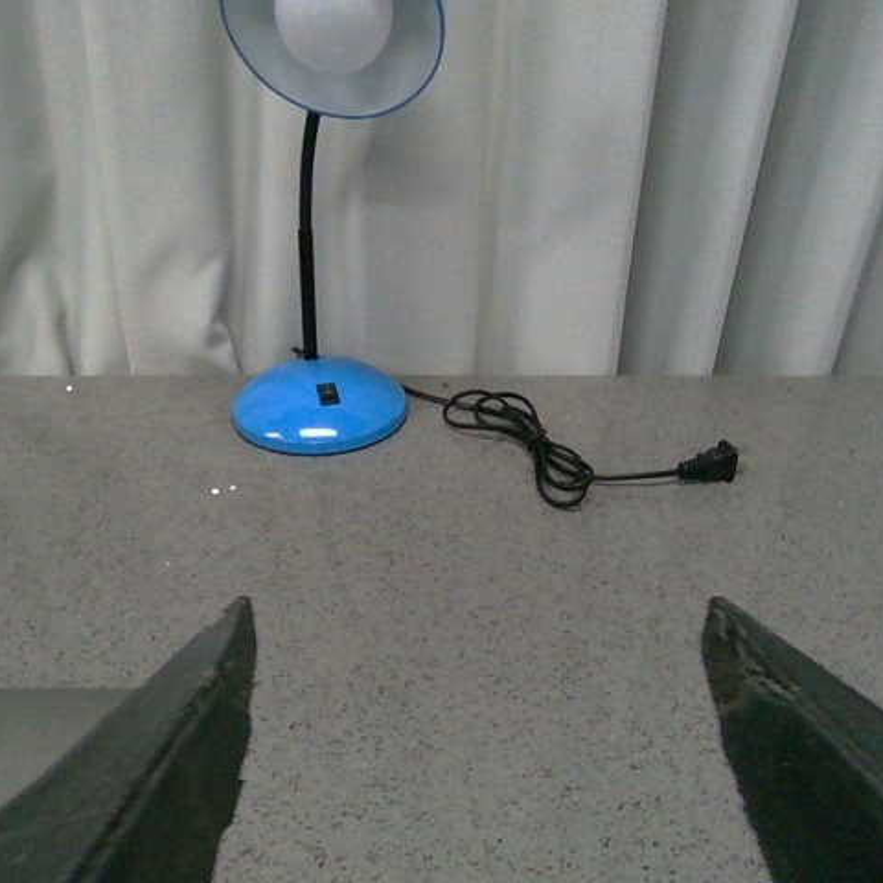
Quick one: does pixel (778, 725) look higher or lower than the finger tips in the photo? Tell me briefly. In the photo, pixel (778, 725) appears lower than the finger tips.
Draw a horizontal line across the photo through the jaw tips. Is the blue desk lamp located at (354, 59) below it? No.
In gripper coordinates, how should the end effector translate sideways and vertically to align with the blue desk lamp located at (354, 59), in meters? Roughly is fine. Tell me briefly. It's 0.04 m to the left and 0.06 m up.
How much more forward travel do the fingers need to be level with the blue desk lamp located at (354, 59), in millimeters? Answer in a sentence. The forward offset of the blue desk lamp located at (354, 59) from the gripper's fingertips along the approach axis is 357 mm.
